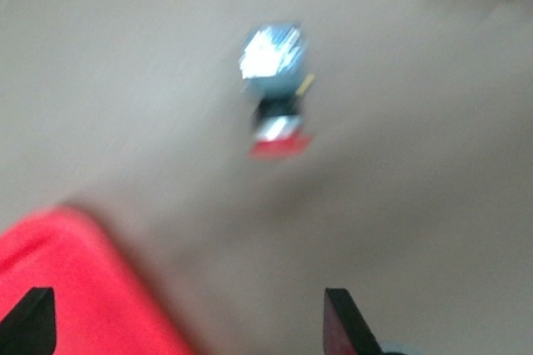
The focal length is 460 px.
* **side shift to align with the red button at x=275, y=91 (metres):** 0.046 to the right
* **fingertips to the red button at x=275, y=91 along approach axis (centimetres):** 14.2
